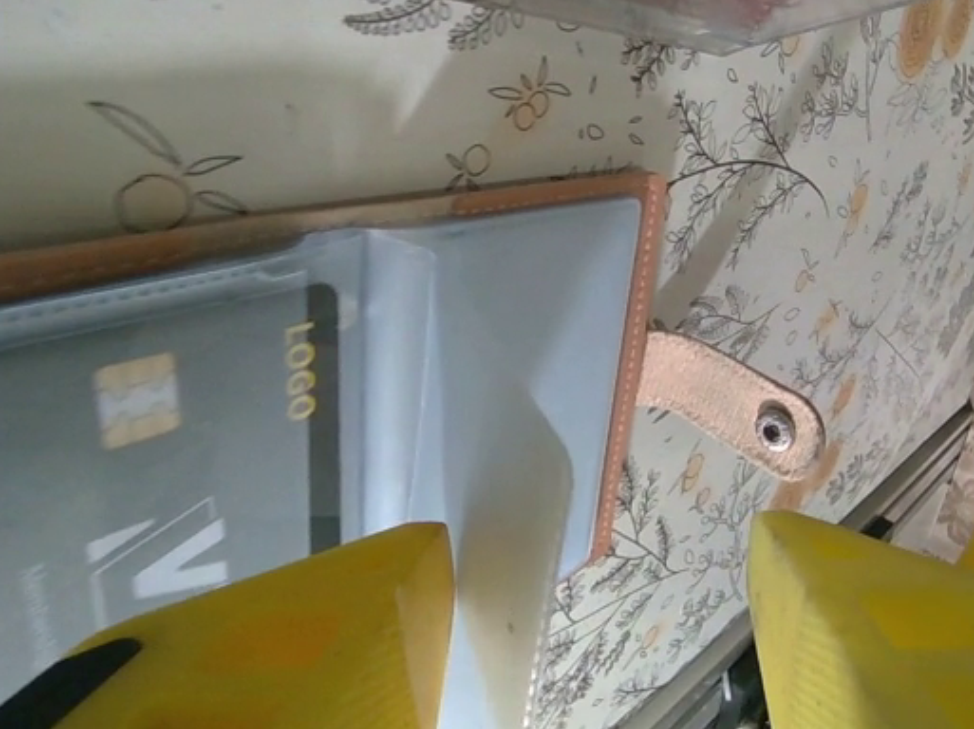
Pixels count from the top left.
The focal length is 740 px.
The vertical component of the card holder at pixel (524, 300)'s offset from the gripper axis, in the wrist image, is 0.009 m up.
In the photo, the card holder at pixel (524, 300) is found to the left of the gripper.
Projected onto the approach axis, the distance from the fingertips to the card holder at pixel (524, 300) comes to 0.053 m.
